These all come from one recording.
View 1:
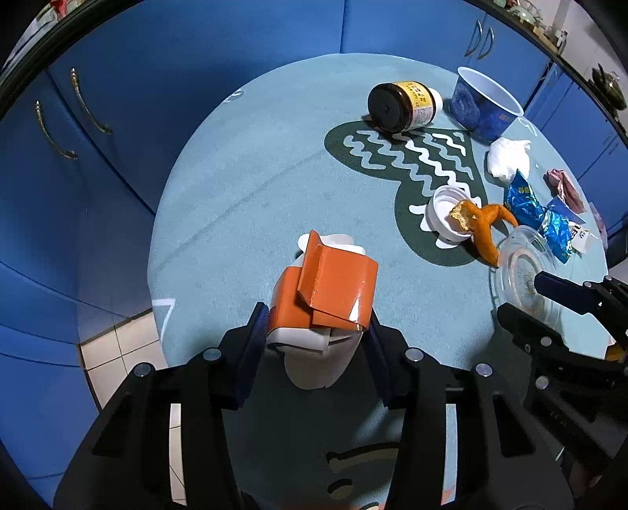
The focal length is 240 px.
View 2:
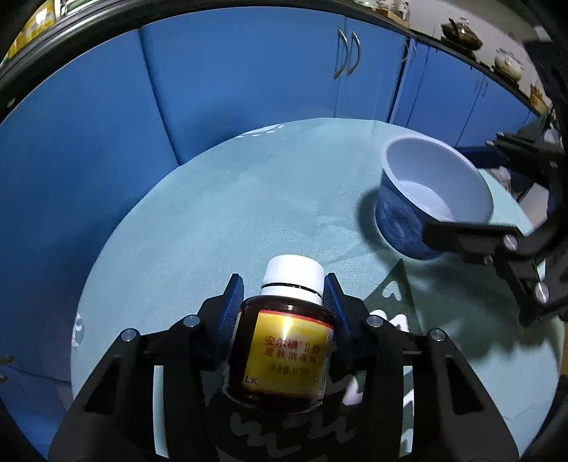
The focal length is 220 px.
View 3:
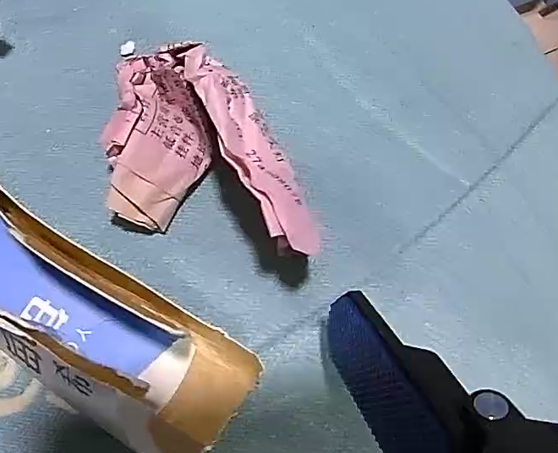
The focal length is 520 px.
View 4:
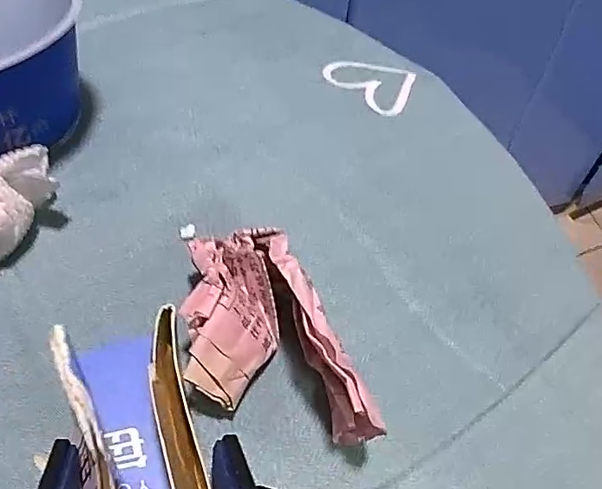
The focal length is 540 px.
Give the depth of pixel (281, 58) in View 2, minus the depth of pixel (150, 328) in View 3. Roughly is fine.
98 millimeters.
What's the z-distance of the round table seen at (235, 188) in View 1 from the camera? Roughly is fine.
~158 millimeters.
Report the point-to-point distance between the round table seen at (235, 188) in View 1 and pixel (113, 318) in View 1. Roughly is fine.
~785 millimeters.
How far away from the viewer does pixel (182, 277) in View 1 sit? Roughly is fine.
~134 millimeters.
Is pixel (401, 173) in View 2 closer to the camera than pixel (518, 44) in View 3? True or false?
True.
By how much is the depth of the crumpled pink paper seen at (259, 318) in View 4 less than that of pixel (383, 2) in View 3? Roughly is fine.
34 millimeters.
